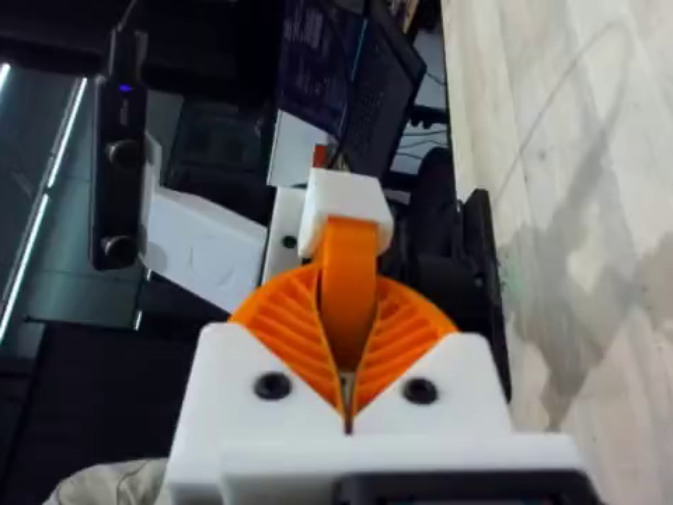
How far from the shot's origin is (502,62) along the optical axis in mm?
489

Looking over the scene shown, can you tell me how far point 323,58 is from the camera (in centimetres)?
112.4

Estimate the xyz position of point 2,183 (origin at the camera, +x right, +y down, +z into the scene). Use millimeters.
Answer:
(-1853, -386, 2827)

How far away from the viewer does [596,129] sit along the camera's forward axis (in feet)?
1.08

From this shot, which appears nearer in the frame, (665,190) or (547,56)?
(665,190)

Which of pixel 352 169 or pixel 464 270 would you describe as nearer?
pixel 464 270

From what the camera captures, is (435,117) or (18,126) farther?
(18,126)

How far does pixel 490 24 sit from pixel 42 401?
1801mm

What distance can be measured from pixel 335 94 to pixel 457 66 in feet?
1.93

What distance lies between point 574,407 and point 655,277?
97 mm

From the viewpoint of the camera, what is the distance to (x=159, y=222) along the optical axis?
12.47 inches

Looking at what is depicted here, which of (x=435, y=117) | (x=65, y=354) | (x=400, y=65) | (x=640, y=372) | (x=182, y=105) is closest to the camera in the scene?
(x=640, y=372)

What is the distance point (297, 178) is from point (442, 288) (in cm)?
215.6

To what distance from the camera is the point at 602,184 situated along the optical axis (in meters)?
0.32

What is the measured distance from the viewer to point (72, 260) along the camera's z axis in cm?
295.3

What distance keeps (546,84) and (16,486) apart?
1882 millimetres

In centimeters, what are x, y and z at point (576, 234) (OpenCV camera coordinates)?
(15.7, -1.1, 33.5)

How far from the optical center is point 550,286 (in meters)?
0.36

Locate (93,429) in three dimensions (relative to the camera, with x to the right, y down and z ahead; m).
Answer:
(-0.812, 0.593, 1.717)

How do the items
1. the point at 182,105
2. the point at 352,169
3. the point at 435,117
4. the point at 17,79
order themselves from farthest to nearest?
the point at 182,105 → the point at 17,79 → the point at 352,169 → the point at 435,117

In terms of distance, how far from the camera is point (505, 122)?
464 millimetres

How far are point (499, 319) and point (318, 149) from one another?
6.829ft

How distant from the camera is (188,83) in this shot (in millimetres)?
2890
